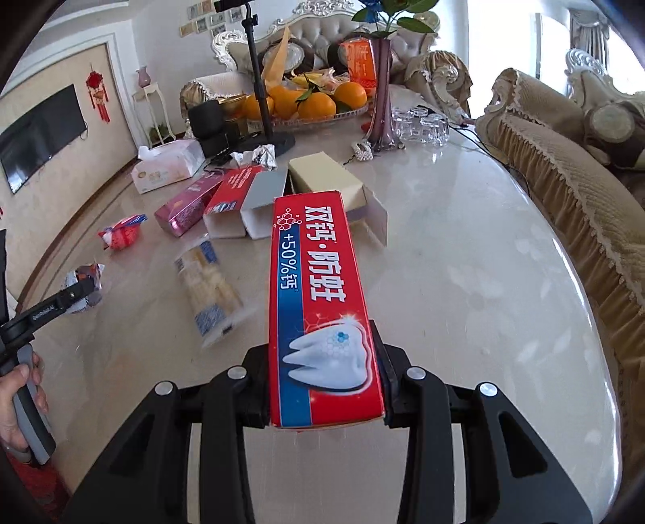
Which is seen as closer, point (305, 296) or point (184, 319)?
point (305, 296)

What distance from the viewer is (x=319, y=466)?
0.352 feet

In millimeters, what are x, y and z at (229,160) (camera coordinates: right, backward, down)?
(-184, -420, -199)

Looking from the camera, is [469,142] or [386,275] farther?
[469,142]

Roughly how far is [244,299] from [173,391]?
0.448ft

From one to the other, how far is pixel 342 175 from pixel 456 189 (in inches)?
6.49

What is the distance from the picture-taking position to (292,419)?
65mm

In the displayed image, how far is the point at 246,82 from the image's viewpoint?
4.553 ft

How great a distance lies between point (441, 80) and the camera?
34.17 inches

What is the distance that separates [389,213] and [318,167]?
89mm

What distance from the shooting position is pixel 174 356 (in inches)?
6.37

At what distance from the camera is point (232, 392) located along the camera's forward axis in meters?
0.066

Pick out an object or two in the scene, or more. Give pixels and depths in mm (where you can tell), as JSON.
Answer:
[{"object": "sofa", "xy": [564, 181]}, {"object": "clear plastic wrapper", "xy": [210, 290]}, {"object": "black tripod stand", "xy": [262, 93], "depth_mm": 360}, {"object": "purple vase", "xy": [381, 97], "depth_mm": 322}, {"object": "cream box", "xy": [327, 181], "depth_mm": 221}]

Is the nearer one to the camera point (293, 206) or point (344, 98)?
point (293, 206)

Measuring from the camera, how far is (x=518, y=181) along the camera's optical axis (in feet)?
2.319

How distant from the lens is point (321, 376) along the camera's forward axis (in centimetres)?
7.4

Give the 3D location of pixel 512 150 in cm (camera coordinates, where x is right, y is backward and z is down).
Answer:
(75.3, -70.5, -45.8)

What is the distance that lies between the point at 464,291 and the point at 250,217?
0.203m
